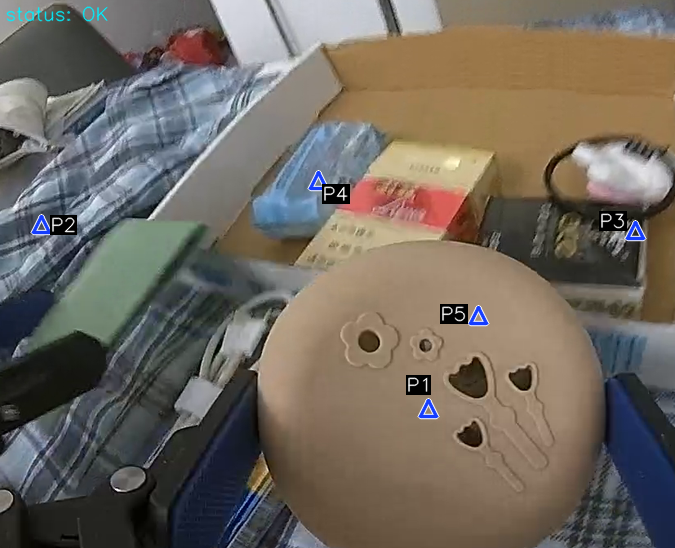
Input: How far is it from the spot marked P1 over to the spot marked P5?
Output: 2.4 centimetres
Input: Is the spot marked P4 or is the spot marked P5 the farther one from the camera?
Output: the spot marked P4
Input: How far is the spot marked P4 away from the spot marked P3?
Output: 14.2 centimetres
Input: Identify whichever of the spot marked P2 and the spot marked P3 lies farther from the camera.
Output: the spot marked P2
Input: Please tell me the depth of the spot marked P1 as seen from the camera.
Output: 10.3 centimetres
